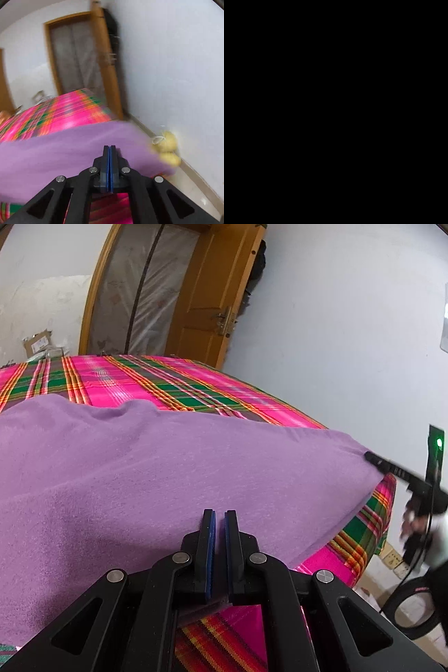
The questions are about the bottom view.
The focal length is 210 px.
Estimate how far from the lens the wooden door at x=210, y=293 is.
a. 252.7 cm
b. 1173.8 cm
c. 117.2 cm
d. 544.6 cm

c

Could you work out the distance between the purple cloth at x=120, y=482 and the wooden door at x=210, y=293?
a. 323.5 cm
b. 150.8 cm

b

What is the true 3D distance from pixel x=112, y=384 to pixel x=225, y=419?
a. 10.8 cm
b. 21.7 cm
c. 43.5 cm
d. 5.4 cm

b

